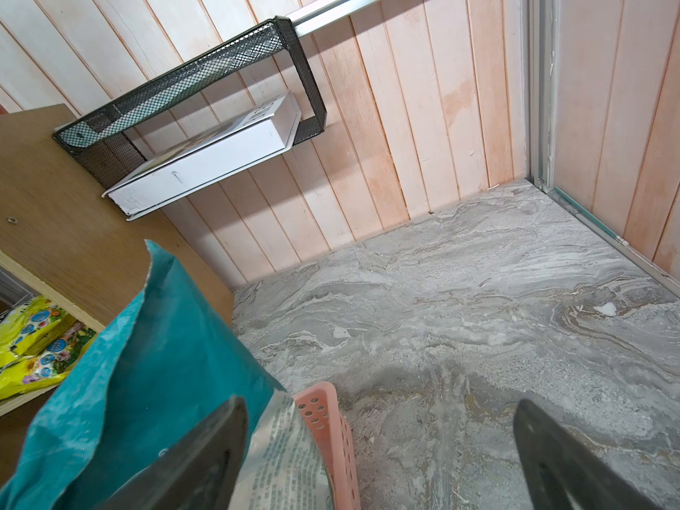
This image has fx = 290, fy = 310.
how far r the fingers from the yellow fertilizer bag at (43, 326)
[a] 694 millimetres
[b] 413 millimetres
b

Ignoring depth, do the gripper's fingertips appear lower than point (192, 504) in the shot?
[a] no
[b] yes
a

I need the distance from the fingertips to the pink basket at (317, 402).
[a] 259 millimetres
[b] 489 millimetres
a

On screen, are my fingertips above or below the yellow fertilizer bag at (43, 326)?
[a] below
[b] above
a

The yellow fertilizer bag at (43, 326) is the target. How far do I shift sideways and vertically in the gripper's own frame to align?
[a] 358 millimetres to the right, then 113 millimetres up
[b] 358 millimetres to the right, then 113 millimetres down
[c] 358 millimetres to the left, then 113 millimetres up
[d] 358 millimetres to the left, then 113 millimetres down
d

